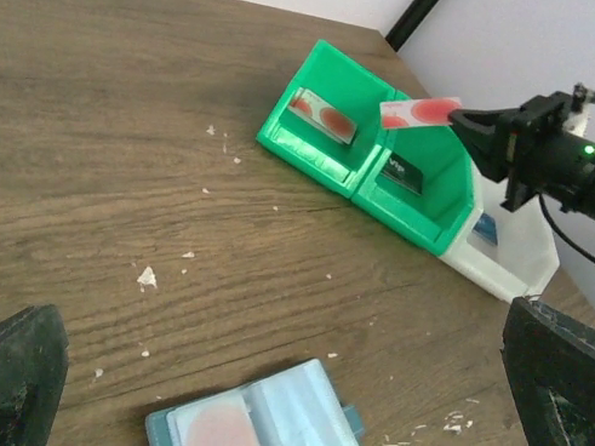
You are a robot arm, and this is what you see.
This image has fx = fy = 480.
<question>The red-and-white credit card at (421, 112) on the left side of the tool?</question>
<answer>No</answer>
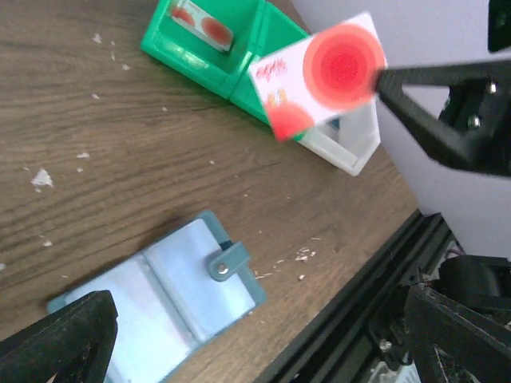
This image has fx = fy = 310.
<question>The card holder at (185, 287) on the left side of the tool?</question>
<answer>Yes</answer>
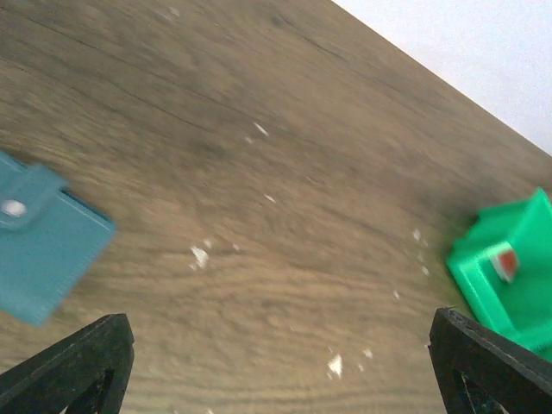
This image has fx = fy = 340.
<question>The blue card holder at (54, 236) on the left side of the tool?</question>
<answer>Yes</answer>
